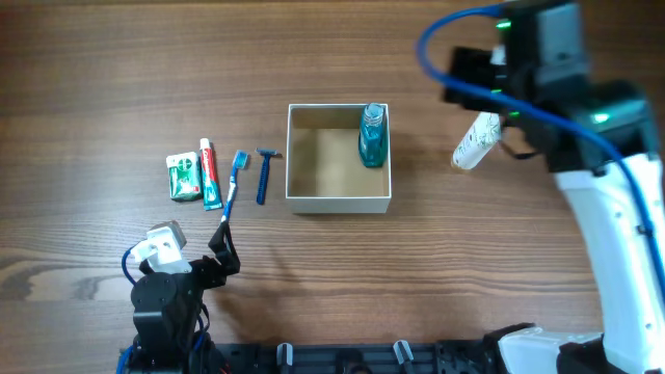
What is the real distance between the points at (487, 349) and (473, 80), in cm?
40.7
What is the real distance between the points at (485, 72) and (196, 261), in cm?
47.0
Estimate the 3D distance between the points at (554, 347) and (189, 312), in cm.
46.5
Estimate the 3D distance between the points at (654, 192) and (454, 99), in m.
0.253
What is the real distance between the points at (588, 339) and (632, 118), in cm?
25.5
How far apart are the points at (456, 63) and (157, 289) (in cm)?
45.8
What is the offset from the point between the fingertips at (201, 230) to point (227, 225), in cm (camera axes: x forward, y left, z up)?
-1.8, -4.7, 0.8
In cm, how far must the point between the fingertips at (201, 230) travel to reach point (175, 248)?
5.3
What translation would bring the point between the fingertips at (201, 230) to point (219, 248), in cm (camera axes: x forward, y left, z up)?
-8.1, -5.0, -2.1
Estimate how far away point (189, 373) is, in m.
0.598
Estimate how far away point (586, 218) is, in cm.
40.6
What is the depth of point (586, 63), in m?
0.420
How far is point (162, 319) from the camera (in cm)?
57.2
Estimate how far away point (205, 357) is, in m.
0.692
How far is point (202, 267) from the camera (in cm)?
70.1
